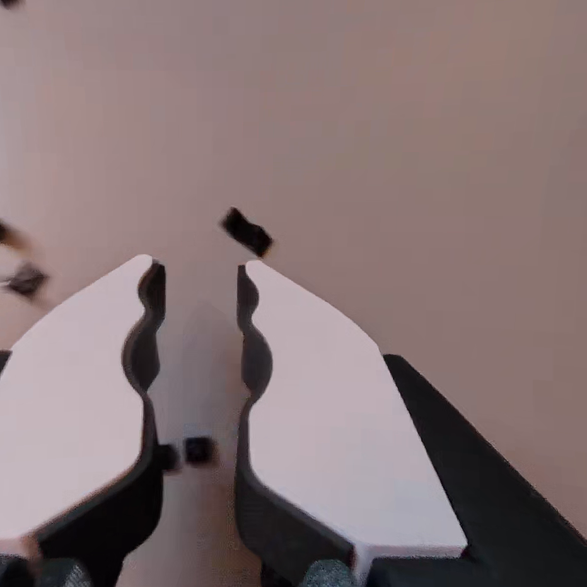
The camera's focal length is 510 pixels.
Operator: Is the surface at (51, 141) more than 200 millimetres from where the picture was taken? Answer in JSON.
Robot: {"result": false}
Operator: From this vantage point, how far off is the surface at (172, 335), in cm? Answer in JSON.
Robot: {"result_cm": 16.8}
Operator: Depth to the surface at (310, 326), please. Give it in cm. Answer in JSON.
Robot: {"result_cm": 10.3}
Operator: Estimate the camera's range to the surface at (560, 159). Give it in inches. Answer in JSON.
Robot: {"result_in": 8.4}
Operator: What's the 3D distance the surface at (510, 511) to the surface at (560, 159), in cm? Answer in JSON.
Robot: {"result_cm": 17.5}
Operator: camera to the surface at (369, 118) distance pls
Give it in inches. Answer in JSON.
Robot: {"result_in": 7.7}
